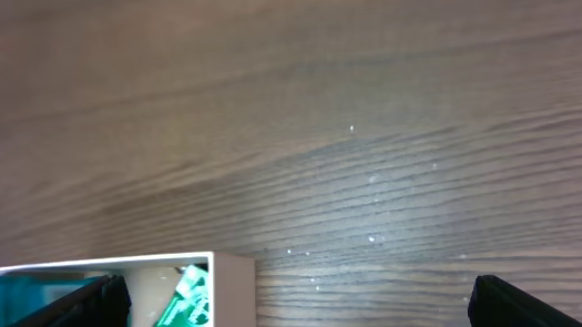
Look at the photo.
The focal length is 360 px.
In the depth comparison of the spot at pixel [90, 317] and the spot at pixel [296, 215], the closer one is the spot at pixel [90, 317].
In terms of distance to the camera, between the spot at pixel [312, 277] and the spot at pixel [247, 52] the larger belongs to the spot at pixel [247, 52].
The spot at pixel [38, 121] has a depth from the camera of 17.7 in.
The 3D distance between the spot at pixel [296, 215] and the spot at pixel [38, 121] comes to 13.9 in.
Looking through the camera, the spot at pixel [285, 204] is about 13.9 in away.
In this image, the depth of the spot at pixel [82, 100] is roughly 17.5 in.
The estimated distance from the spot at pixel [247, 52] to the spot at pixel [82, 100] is 8.5 in.
